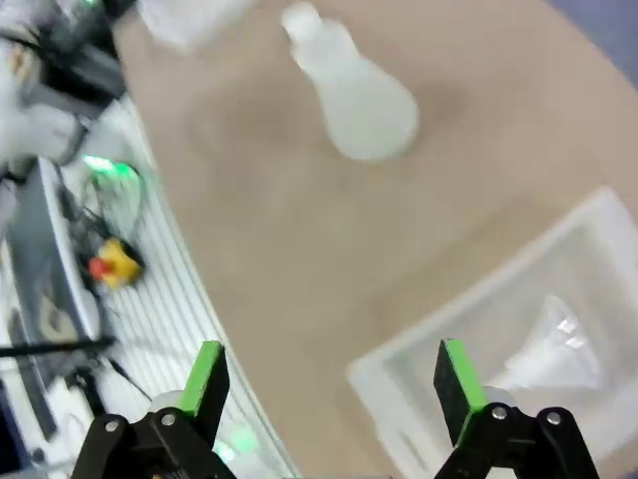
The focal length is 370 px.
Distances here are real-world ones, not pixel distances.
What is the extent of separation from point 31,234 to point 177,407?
3.591 feet

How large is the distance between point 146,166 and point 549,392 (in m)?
0.816

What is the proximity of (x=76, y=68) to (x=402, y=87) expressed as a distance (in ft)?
6.365

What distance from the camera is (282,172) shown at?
18.06 inches

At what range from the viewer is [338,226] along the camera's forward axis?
42.3 centimetres

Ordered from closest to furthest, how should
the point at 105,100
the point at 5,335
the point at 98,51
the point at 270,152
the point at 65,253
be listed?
the point at 270,152 → the point at 65,253 → the point at 5,335 → the point at 98,51 → the point at 105,100

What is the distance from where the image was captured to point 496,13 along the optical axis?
37.4 cm

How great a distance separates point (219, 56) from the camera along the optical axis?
531 millimetres

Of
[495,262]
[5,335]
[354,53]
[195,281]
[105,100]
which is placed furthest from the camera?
[105,100]

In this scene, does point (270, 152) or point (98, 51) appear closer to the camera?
point (270, 152)

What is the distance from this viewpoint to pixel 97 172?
75.0cm

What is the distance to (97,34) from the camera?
153.7 cm

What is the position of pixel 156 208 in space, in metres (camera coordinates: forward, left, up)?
(0.723, 0.335, 0.065)

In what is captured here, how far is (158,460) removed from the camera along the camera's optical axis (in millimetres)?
87

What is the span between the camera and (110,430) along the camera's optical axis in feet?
0.264

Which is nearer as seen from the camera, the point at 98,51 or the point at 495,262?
the point at 495,262

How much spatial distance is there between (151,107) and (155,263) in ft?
1.016

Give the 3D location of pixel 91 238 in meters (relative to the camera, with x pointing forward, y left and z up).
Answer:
(0.774, 0.537, 0.005)

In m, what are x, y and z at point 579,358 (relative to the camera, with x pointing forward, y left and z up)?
(0.309, -0.271, -0.122)

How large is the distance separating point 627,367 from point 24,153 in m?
1.000

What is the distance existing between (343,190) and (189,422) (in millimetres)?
356

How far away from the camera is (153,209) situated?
726 mm

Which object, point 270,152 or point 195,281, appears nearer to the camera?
point 270,152
